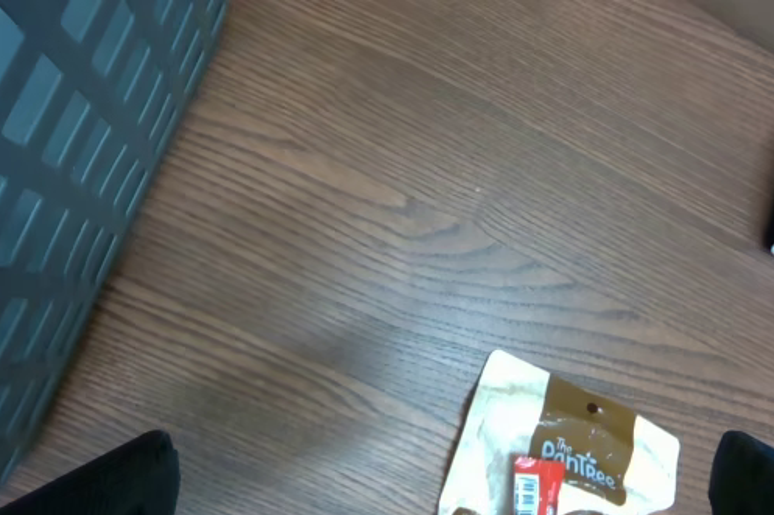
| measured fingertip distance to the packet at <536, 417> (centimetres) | 24 |
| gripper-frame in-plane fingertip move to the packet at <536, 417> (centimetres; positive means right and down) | (6, 15) |
